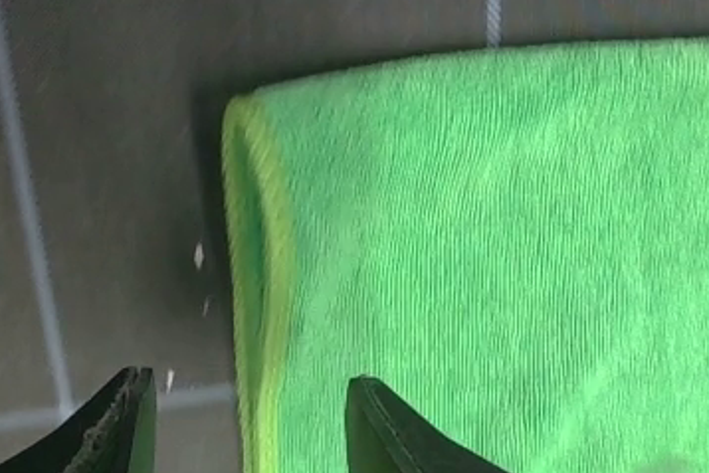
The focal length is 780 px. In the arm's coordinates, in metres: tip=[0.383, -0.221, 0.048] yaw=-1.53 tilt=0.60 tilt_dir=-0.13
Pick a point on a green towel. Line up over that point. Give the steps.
Green towel: pixel (614, 258)
Going straight down, the gripper lands at: (234, 332)
Gap right in the image ≈ 0.093 m
Gap up in the image ≈ 0.015 m
Image right, in the arm's axes = (cos(yaw), sin(yaw)) = (cos(-1.53), sin(-1.53)) = (0.041, -0.999)
Image up, in the arm's axes = (-sin(yaw), cos(yaw)) = (0.999, 0.041)
Move = gap right * image right + gap up * image up = 0.093 * (0.041, -0.999) + 0.015 * (0.999, 0.041) = (0.019, -0.092) m
Goal = tip + move = (0.383, -0.221) + (0.019, -0.092) = (0.402, -0.313) m
Length of the move = sqrt(0.019^2 + (-0.092)^2) = 0.094 m
Already lined up (within 0.02 m)? 0.094 >= 0.02, so no
